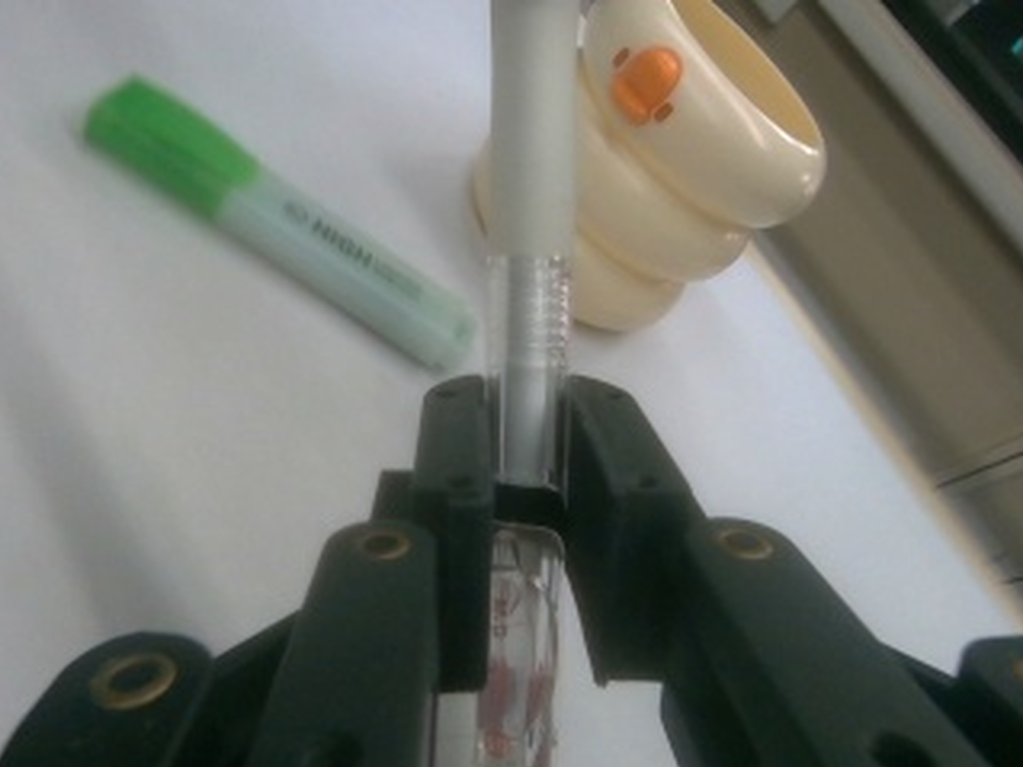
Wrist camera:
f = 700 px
The pen at (149,129): how long in mm? A rough figure will do. Leave out the unit.
Answer:
120
Please tell me the depth of the pen at (149,129) as seen from the camera. Report lengths in mm. A rough figure will do. Leave out the unit.
Answer:
184
